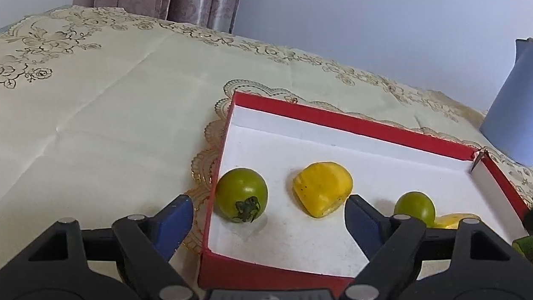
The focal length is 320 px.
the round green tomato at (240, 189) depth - 18.9cm
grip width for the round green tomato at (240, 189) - 3.2cm
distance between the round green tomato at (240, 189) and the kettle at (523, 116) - 56.9cm
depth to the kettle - 46.1cm
